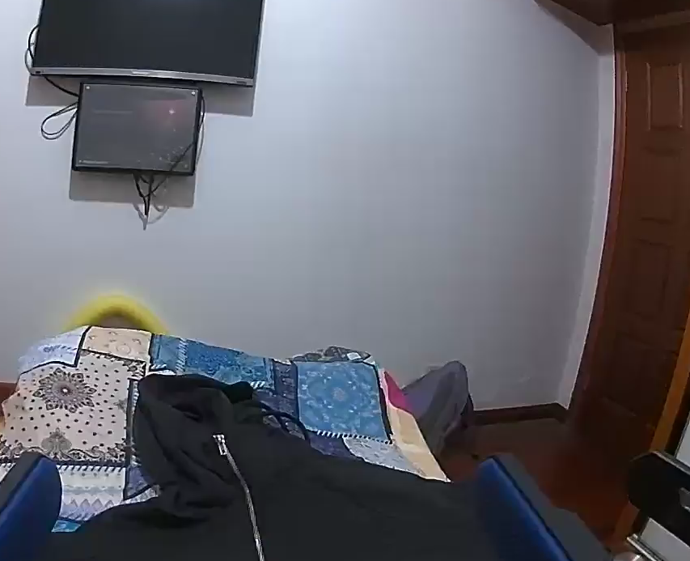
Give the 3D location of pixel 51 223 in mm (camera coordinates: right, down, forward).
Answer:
(-928, -201, 1384)

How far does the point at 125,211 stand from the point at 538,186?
66.45 inches

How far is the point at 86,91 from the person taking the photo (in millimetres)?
1290

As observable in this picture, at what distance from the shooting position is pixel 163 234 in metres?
1.538

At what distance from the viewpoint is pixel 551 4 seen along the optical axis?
76.77 inches

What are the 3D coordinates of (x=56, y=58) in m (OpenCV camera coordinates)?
(-0.853, -0.710, 1.233)

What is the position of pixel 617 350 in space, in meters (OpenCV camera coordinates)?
(1.286, 0.297, 2.057)

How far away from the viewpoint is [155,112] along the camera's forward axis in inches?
54.60

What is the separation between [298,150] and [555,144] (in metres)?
1.215

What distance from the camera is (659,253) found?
185.7 centimetres

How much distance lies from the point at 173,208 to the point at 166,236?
96 millimetres

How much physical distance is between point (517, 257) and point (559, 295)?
36.4 centimetres

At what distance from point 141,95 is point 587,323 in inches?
85.35

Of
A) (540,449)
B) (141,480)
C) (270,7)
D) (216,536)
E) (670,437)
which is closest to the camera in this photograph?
(216,536)

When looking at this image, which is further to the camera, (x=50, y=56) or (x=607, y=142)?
(x=607, y=142)

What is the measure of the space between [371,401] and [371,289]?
882mm

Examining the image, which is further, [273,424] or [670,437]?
[670,437]

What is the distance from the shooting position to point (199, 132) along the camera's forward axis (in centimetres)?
151.8

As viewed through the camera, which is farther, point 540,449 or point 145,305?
point 540,449

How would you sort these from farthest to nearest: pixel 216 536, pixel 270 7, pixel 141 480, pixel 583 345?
pixel 583 345 → pixel 270 7 → pixel 141 480 → pixel 216 536

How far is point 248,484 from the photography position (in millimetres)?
533

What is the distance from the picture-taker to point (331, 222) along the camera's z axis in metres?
1.749

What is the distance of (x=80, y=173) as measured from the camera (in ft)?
4.572
